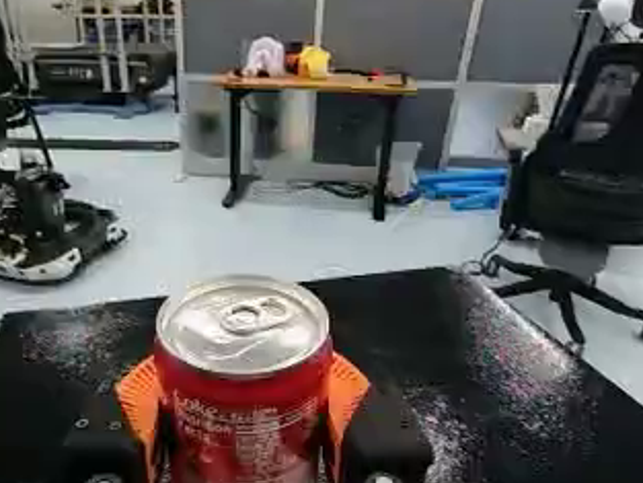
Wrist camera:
The distance from the camera to the spot at pixel (506, 286) is 2.1 metres.
The distance from the camera to the spot at pixel (77, 140) is 4.0 metres.
The distance from the camera to the spot at pixel (344, 190) is 3.2 metres.
The distance from the camera to the spot at pixel (196, 23) is 2.9 metres.
The distance from the camera to the spot at pixel (44, 75) is 5.0 metres.
